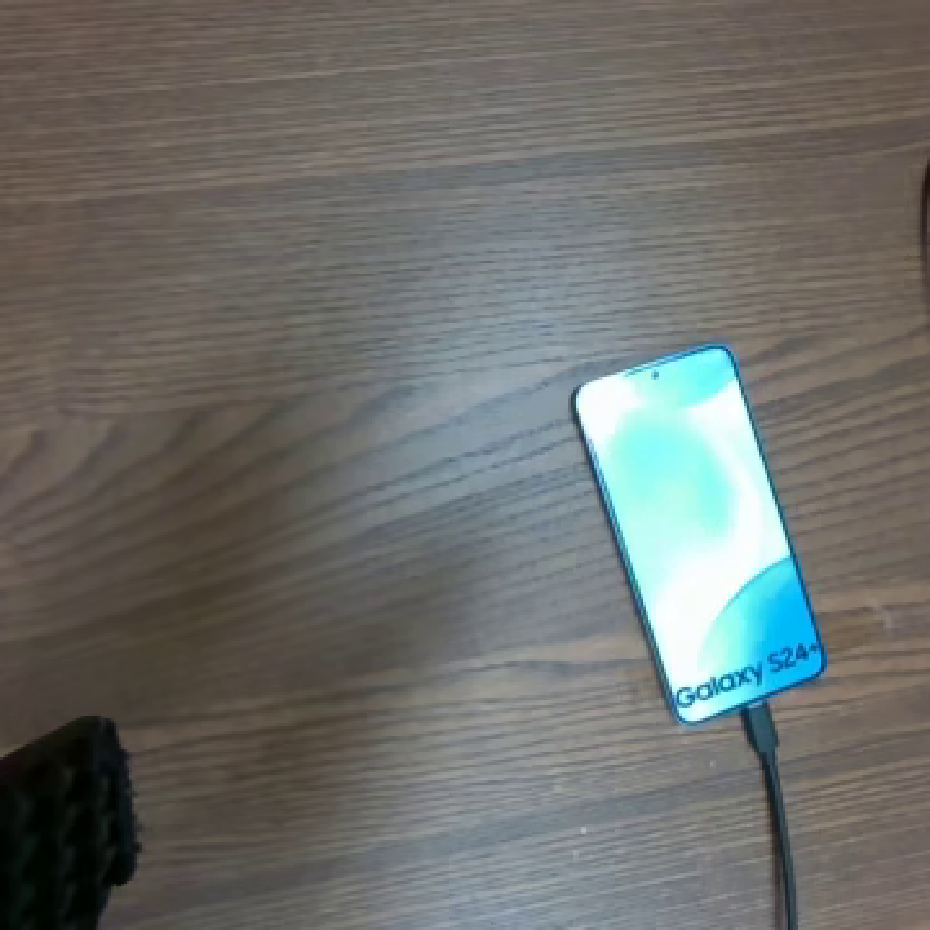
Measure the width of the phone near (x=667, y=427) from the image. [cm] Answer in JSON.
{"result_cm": 7.4}
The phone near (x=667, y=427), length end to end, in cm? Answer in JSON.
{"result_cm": 15.6}
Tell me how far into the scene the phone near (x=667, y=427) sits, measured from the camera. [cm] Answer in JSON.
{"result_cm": 36.9}
